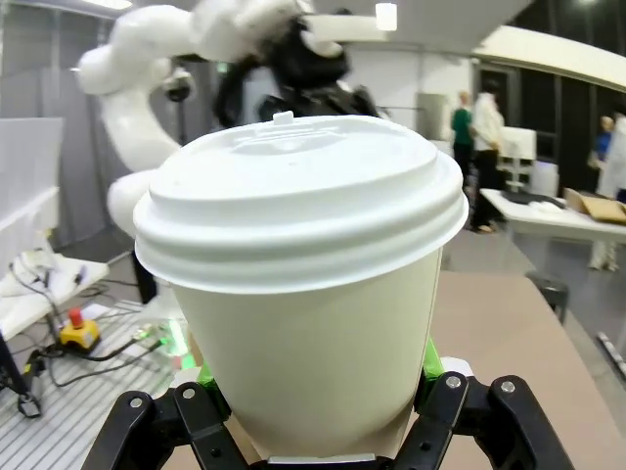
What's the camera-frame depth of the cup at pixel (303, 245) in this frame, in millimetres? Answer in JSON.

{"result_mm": 62}

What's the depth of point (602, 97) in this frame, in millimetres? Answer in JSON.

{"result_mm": 4469}

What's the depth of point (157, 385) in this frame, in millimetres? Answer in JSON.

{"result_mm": 639}

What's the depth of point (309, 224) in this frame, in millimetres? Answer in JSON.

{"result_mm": 63}

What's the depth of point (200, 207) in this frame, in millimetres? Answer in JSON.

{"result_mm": 67}

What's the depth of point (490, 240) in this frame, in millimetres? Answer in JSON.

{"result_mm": 3518}

